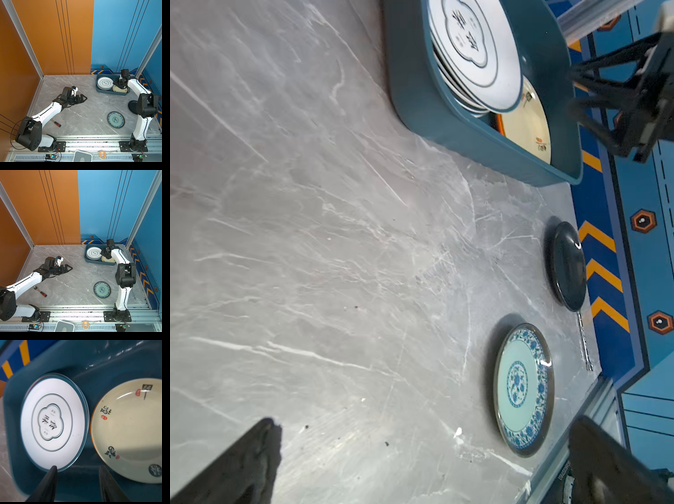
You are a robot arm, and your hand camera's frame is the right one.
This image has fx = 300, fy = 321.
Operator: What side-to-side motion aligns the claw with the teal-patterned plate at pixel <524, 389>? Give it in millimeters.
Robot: Probably 138 millimeters right.
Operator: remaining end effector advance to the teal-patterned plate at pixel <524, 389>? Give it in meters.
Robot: 0.231 meters forward.
